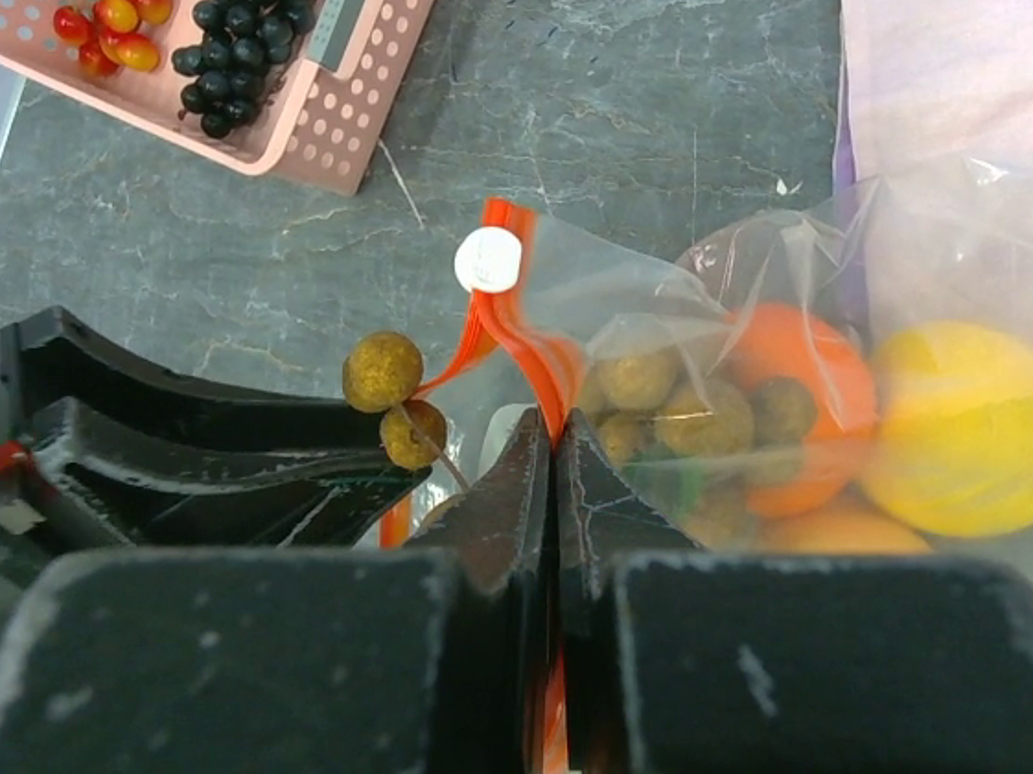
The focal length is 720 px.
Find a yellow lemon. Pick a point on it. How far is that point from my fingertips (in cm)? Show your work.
Where the fingertips would meet: pixel (554, 417), depth ≈ 14.9 cm
Yellow lemon: pixel (978, 454), depth ≈ 28.8 cm
Ahead = object depth − fingertip depth = 28.8 − 14.9 = 13.9 cm
Right of the fingertips ≈ 17.0 cm
Down from the fingertips ≈ 3.1 cm
Straight-line distance = √(ahead² + right² + down²) = √(13.9² + 17.0² + 3.1²) = 22.2 cm
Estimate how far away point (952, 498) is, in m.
0.287
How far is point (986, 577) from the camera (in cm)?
3.4
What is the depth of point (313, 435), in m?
0.252
